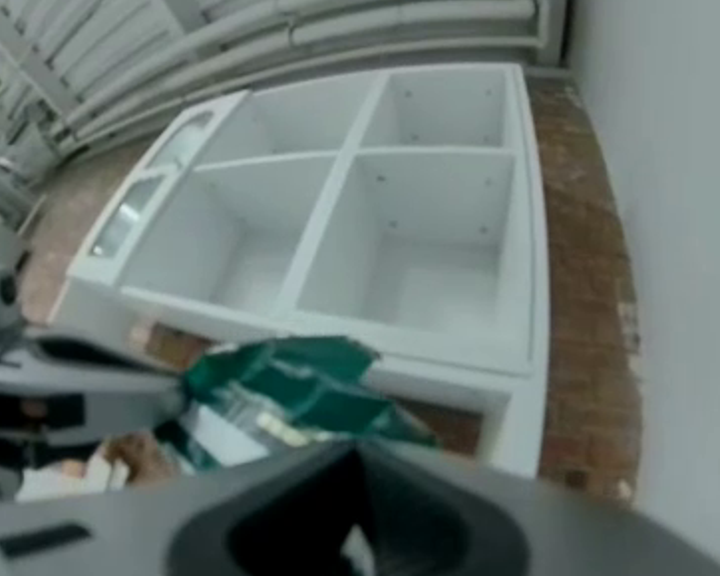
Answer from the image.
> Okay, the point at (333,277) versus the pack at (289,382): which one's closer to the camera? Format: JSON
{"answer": "pack at (289,382)"}
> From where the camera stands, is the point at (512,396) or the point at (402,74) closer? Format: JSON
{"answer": "point at (512,396)"}
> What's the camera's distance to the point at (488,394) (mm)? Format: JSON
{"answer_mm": 298}
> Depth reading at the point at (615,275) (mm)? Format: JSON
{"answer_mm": 568}
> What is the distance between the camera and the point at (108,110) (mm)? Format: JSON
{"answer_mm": 1798}
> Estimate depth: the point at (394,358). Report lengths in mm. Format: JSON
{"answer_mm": 310}
